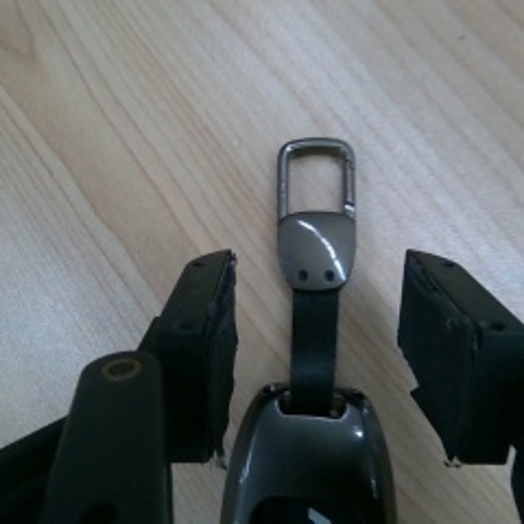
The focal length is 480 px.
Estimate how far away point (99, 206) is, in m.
0.140
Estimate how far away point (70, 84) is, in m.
0.146
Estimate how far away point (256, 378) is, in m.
0.129
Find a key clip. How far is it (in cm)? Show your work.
Location: (315, 243)
Edge pixels: (316, 138), (316, 289)
Size in the image = 289 - 138 = 151 px
Actual size ≈ 4.2 cm
Distance = focal length * actual size / size in the image = 480 * 4.2 / 151 = 13.4 cm
